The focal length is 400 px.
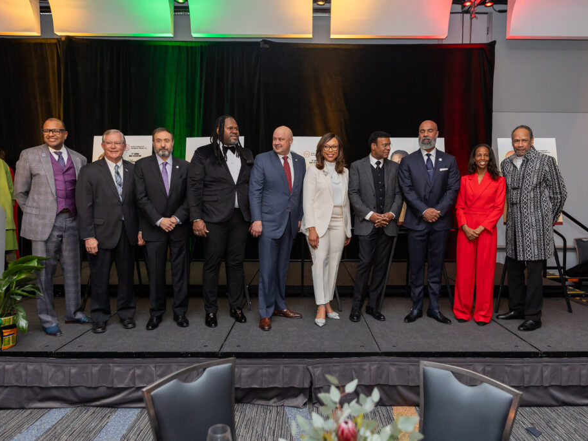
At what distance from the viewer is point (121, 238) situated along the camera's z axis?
3235 mm

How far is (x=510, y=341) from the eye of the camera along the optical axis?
299 cm

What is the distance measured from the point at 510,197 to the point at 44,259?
3.78m

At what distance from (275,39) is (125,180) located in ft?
11.8

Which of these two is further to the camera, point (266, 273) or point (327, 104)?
point (327, 104)

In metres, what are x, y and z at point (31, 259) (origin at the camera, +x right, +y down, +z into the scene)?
(-1.90, 0.29, 2.94)

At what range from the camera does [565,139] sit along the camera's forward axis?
5.85 meters

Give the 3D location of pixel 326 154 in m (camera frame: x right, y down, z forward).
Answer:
(0.27, -0.55, 3.31)

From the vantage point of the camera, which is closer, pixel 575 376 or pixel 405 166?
pixel 575 376

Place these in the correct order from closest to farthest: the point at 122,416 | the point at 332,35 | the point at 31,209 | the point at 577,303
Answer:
the point at 122,416 → the point at 31,209 → the point at 577,303 → the point at 332,35

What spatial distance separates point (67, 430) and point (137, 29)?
4524mm

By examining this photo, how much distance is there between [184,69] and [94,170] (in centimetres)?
287

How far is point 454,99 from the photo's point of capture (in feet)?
17.7

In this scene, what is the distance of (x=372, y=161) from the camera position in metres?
3.47

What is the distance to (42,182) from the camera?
125 inches

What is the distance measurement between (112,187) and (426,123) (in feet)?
8.69

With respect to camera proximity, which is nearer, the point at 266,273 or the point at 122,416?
the point at 122,416

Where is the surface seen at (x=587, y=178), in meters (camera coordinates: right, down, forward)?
(4.39, -0.63, 5.88)

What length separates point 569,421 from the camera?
2529mm

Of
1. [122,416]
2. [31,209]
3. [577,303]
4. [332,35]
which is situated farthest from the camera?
[332,35]

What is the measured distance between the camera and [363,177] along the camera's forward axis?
11.3 feet

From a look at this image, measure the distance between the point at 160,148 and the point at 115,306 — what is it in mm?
1782

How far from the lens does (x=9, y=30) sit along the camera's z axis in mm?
5059
